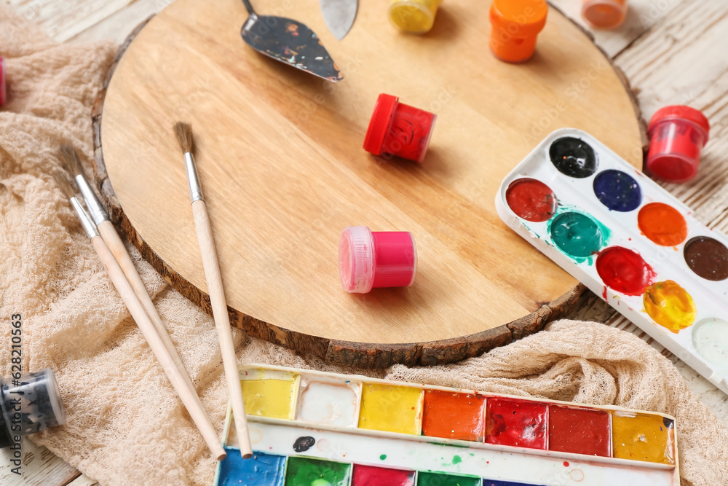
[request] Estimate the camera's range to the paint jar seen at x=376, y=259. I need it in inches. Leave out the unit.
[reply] 17.7
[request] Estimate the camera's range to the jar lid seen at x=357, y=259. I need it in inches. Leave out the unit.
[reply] 17.6
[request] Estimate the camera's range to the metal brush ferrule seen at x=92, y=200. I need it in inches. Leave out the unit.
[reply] 19.2
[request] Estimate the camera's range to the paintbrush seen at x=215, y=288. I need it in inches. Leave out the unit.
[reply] 18.0
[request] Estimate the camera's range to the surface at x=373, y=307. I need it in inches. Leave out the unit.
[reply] 18.2
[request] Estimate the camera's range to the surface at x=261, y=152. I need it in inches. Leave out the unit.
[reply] 19.8
